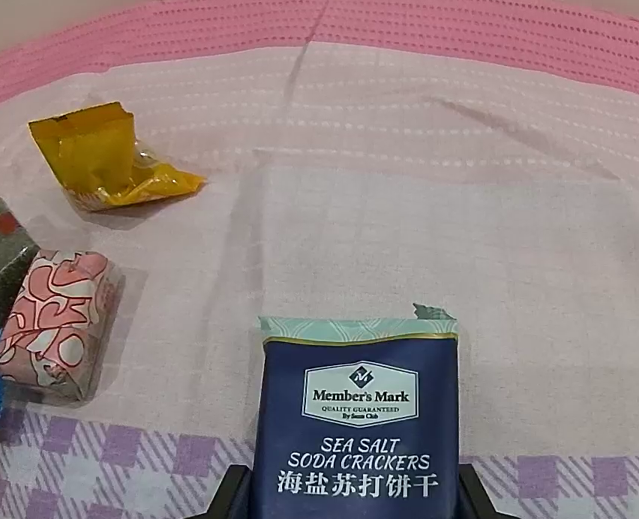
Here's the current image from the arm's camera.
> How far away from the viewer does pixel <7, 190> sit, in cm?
22.2 centimeters
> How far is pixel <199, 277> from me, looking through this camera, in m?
0.165 meters
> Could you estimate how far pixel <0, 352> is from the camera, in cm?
12.6 centimeters
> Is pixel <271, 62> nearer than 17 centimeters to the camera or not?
no
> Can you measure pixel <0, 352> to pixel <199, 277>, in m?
0.077 meters
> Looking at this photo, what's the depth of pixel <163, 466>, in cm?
12.1 centimeters
